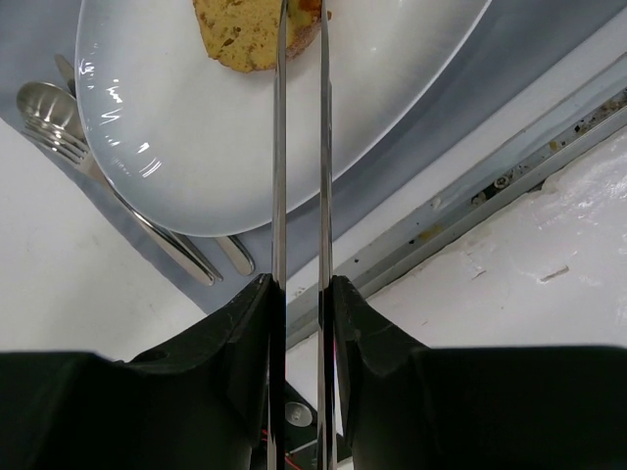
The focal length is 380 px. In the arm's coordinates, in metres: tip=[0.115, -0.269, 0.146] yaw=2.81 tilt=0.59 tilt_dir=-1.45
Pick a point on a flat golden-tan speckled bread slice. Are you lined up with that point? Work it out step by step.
Flat golden-tan speckled bread slice: at (244, 34)
Going straight down, the gripper lands at: (360, 200)
Gap right in the picture ~ -0.065 m
Gap up in the picture ~ 0.102 m
Picture right, in the arm's axes = (cos(yaw), sin(yaw)) = (cos(2.81), sin(2.81)) = (-0.946, 0.326)
Picture up, in the arm's axes = (-sin(yaw), cos(yaw)) = (-0.326, -0.946)
Move = gap right * picture right + gap up * picture up = -0.065 * (-0.946, 0.326) + 0.102 * (-0.326, -0.946) = (0.028, -0.118) m
Target = tip + move = (0.115, -0.269) + (0.028, -0.118) = (0.143, -0.387) m
Length of the move = sqrt(0.028**2 + (-0.118)**2) = 0.121 m
Lined up (within 0.02 m)? 0.121 >= 0.02, so no
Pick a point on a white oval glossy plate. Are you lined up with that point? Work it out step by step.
White oval glossy plate: at (195, 146)
Going straight down, the gripper lands at: (360, 200)
Gap right in the picture ~ -0.120 m
Gap up in the picture ~ 0.036 m
Picture right, in the arm's axes = (cos(yaw), sin(yaw)) = (cos(2.81), sin(2.81)) = (-0.946, 0.326)
Picture up, in the arm's axes = (-sin(yaw), cos(yaw)) = (-0.326, -0.946)
Move = gap right * picture right + gap up * picture up = -0.120 * (-0.946, 0.326) + 0.036 * (-0.326, -0.946) = (0.102, -0.073) m
Target = tip + move = (0.115, -0.269) + (0.102, -0.073) = (0.217, -0.342) m
Length of the move = sqrt(0.102**2 + (-0.073)**2) = 0.125 m
Lined up (within 0.02 m)? 0.125 >= 0.02, so no
